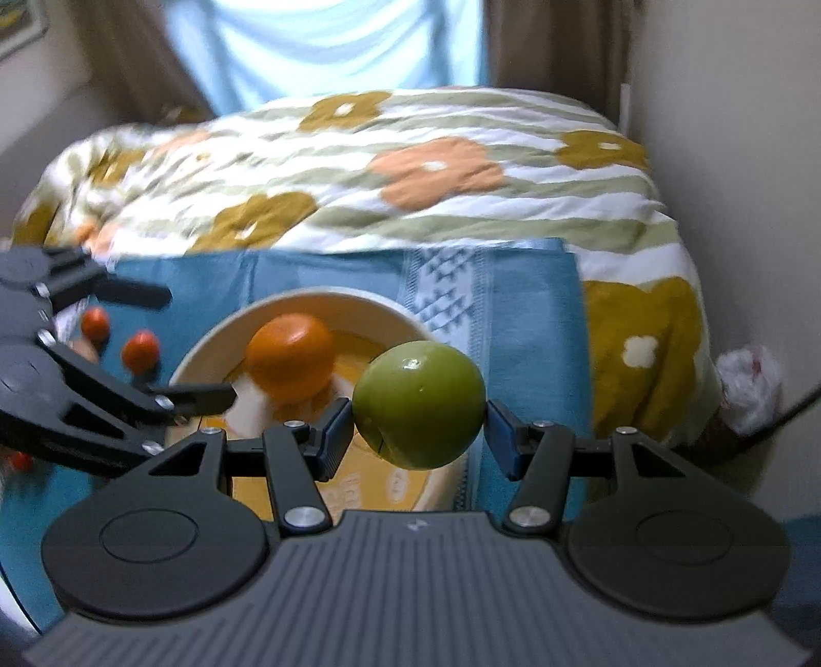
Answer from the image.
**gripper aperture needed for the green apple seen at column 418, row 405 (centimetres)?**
Roughly 4.7 centimetres.

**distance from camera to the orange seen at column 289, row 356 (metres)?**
Somewhere near 0.214 metres.

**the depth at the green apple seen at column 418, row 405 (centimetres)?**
12.2 centimetres.

